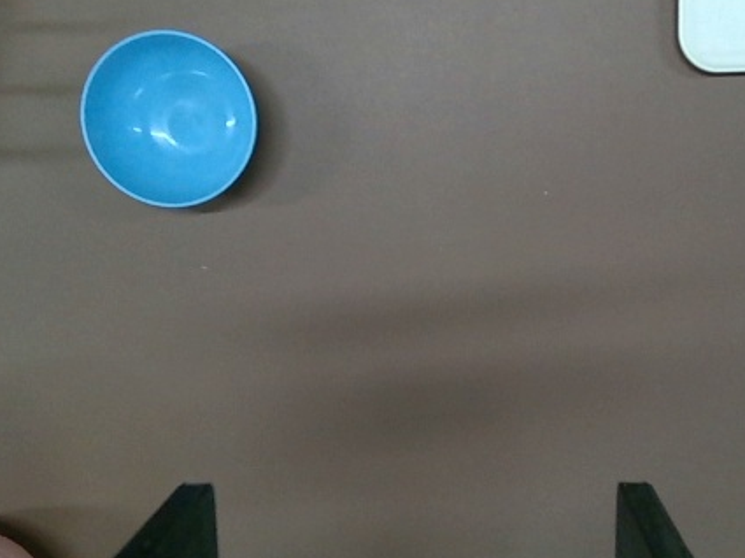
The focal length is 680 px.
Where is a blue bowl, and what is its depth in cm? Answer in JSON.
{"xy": [170, 118], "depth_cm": 55.7}
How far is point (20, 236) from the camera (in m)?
0.583
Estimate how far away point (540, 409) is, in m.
0.614
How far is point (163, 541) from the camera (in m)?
0.124
